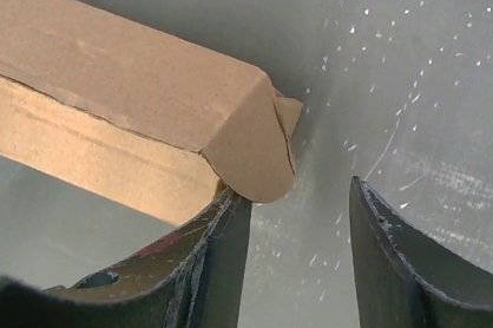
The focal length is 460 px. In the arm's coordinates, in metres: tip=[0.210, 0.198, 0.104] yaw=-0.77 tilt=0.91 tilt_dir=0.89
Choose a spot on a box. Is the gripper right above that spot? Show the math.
Box: at (148, 118)
Spot straight below the gripper: (321, 172)
Error right in the picture ≈ -0.044 m
Error up in the picture ≈ 0.022 m
Picture right, in the arm's axes = (cos(yaw), sin(yaw)) = (cos(-0.77), sin(-0.77)) = (0.718, -0.696)
Picture up, in the arm's axes = (-sin(yaw), cos(yaw)) = (0.696, 0.718)
Move = error right × picture right + error up × picture up = -0.044 × (0.718, -0.696) + 0.022 × (0.696, 0.718) = (-0.016, 0.046) m
Target = tip + move = (0.210, 0.198) + (-0.016, 0.046) = (0.194, 0.244) m
Length of the move = √((-0.016)² + 0.046²) = 0.049 m
Lined up (within 0.02 m)? 0.049 ≥ 0.02, so no
